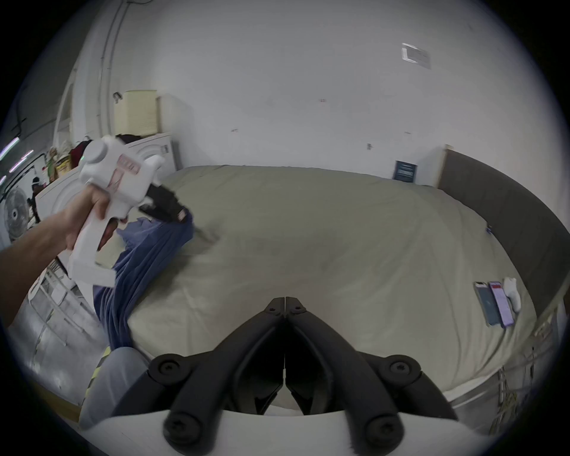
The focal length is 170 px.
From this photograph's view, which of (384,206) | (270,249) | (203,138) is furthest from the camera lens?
(203,138)

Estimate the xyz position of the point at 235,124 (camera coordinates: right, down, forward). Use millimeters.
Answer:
(-371, -775, 1073)

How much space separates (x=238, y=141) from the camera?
3.745 feet

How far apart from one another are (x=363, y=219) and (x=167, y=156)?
4.921 ft

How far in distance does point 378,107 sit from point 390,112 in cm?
8.8

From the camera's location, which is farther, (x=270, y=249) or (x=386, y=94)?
(x=386, y=94)

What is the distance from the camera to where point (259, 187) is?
0.719 meters

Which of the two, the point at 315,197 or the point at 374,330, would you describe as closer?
the point at 374,330

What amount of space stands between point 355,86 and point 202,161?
1.320 metres

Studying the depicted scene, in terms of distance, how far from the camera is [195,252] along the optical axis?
375 millimetres

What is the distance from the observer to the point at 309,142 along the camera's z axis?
1045 millimetres

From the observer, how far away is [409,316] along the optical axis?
228mm

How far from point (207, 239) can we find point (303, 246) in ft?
0.819

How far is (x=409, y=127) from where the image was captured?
0.798 metres

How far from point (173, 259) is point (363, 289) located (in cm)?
43.1

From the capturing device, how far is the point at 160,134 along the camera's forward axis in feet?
3.204

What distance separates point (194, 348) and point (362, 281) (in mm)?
326

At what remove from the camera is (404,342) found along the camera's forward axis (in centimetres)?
19.0

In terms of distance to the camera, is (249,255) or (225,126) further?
(225,126)

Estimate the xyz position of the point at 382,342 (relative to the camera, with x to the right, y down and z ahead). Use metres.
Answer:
(0.156, 0.183, 0.200)

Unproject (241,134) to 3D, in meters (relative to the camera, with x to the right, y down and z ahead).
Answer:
(-0.326, -0.701, 1.108)

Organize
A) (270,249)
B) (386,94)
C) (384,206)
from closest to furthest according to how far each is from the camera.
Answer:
(270,249) < (384,206) < (386,94)

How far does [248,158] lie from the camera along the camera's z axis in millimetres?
1199
